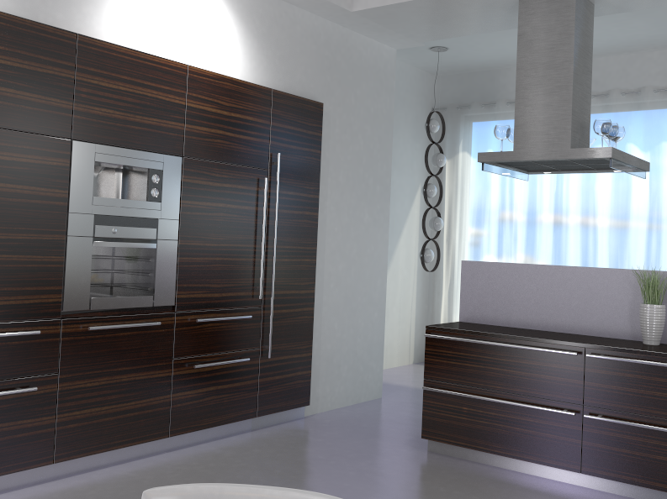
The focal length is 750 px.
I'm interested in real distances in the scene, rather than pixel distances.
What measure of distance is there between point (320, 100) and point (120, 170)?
1877mm

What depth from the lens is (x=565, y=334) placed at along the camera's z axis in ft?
15.9

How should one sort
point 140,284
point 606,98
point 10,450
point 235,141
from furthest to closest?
point 606,98
point 235,141
point 140,284
point 10,450

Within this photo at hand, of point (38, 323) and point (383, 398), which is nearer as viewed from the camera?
point (38, 323)

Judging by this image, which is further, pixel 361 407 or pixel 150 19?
pixel 361 407

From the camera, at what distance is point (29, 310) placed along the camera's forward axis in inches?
159

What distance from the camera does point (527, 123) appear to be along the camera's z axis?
5.21 m

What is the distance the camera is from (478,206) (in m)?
8.60

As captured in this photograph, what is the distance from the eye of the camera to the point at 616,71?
25.3 ft

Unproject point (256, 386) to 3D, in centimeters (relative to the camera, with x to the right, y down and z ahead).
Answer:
(-56, 99, 544)

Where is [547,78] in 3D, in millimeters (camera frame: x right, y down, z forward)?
(1491, -1194, 5124)

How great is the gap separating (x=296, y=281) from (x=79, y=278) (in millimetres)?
1870

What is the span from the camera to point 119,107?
4.42 metres

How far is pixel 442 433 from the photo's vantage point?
4977mm

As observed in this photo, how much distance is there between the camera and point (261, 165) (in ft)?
17.7

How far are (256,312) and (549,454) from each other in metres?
2.21

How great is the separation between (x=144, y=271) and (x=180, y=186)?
23.5 inches

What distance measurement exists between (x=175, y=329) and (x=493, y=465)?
2218 mm

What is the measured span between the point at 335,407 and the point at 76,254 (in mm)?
2822

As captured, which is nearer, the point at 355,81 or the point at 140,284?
the point at 140,284

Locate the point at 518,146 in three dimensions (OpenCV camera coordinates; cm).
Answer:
(132, -73, 524)

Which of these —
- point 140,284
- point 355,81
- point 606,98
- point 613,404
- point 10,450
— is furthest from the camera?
point 606,98

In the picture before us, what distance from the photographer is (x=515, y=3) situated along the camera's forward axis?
211 inches
